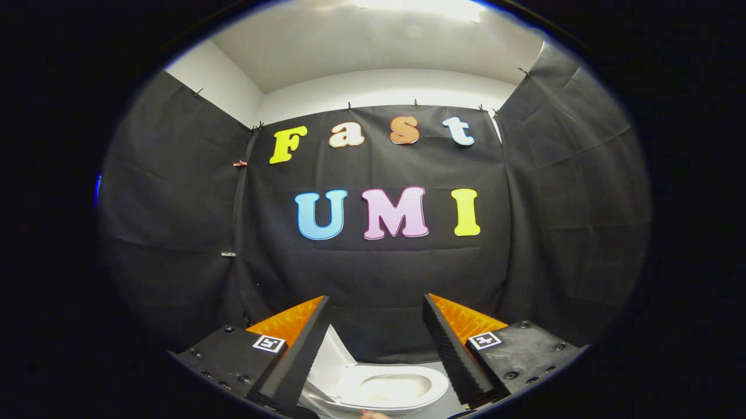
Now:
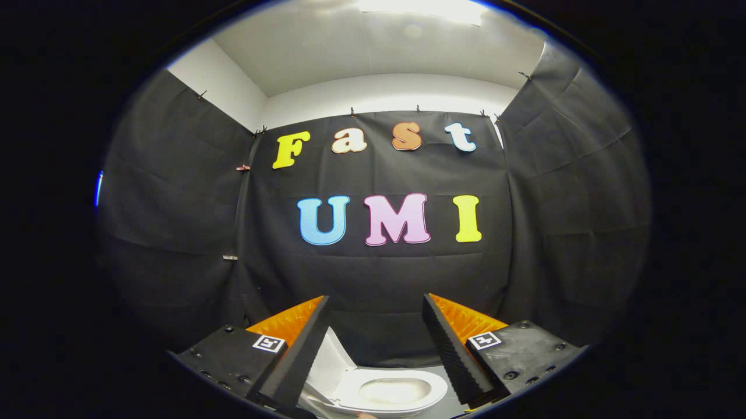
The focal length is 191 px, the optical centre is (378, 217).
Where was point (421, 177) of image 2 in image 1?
[419, 170]
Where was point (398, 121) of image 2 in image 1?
[396, 115]
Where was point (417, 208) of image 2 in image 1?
[415, 202]
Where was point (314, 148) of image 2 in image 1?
[311, 143]
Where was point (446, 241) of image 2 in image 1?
[444, 235]
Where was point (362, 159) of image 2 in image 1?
[359, 153]
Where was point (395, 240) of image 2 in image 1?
[393, 233]
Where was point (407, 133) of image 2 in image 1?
[404, 127]
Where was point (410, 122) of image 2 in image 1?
[407, 116]
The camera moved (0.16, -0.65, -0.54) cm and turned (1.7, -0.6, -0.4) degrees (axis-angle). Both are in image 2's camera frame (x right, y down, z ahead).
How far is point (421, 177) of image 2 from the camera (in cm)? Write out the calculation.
In image 1: (419, 170)
Lens distortion: too large to triangulate
Depth ≈ 114.4 cm
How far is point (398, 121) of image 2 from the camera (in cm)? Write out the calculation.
In image 1: (396, 115)
Lens distortion: too large to triangulate
Depth ≈ 134.6 cm
